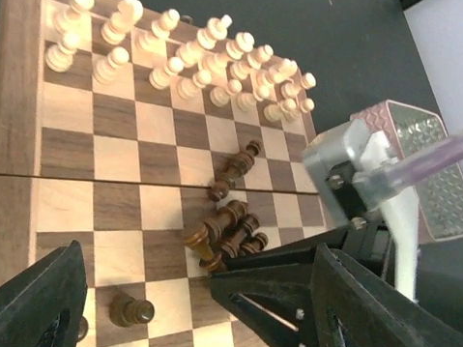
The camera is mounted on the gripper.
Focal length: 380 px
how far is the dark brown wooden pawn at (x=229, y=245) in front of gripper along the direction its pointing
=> 12.0 cm.
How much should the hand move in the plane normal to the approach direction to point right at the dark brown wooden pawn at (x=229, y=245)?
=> 1.8 cm right; 9.9 cm down.
